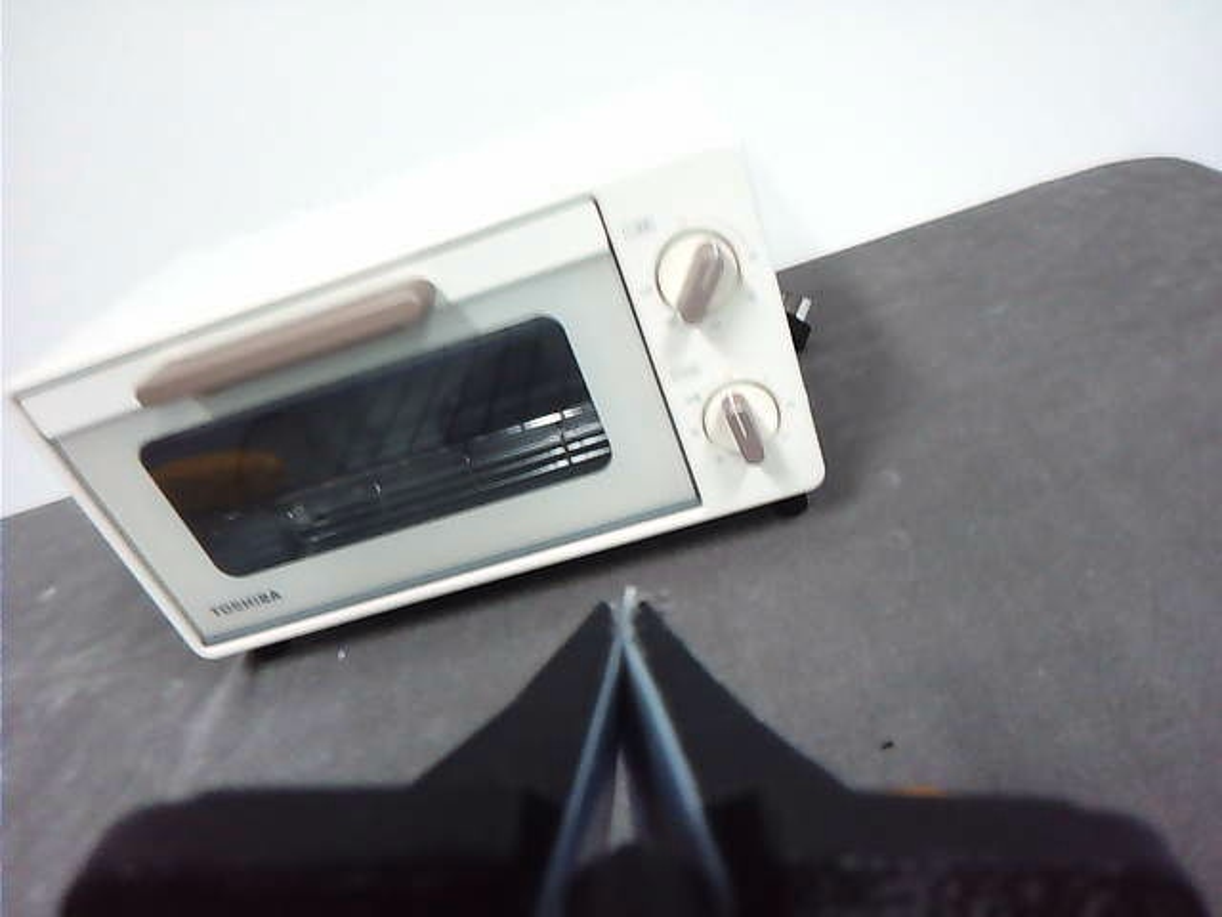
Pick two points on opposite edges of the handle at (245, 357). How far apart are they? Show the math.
Actual span ≈ 13.4 cm
Endpoints: (135, 395), (436, 294)
Apparent span = √((436 - 135)² + (395 - 294)²) = 317 px
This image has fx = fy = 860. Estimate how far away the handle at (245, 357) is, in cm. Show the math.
Distance = focal length · actual span / apparent span = 860 · 13.4 / 317 = 36.4 cm
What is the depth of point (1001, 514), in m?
0.408
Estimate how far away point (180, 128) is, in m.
0.690
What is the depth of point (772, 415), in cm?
40.5
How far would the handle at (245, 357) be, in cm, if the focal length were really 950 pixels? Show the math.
Distance = focal length · actual span / apparent span = 950 · 13.4 / 317 = 40.2 cm
